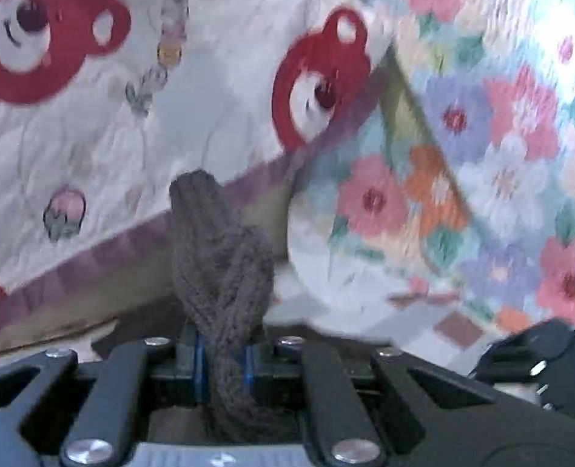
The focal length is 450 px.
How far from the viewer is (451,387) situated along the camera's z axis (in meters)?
0.09

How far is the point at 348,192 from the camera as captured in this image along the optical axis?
2.683 feet

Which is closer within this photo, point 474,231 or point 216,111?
point 216,111

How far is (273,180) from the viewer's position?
713 mm

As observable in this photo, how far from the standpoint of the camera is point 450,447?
0.06 m

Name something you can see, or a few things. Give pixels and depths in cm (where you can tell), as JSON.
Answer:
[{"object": "floral blanket", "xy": [549, 83], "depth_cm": 59.6}, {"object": "bear-print quilt", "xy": [3, 132], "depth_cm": 48.5}, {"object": "dark knit garment", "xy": [221, 259]}]

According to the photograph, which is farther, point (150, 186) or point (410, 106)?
point (410, 106)

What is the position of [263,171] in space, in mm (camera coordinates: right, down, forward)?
(-36, -96, 700)

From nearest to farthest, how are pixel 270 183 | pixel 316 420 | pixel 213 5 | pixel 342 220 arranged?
pixel 316 420, pixel 213 5, pixel 270 183, pixel 342 220

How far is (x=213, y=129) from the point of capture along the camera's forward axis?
2.144 feet

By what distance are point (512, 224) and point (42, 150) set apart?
722 mm

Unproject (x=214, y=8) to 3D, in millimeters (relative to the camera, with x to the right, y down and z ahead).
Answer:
(-97, -324, 598)

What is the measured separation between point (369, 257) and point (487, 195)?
0.775 ft

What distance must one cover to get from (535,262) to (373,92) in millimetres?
401

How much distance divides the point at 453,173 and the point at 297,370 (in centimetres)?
72.2

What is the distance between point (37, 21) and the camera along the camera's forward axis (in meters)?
0.47

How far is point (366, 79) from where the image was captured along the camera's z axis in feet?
2.38

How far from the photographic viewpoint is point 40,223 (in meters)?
0.55
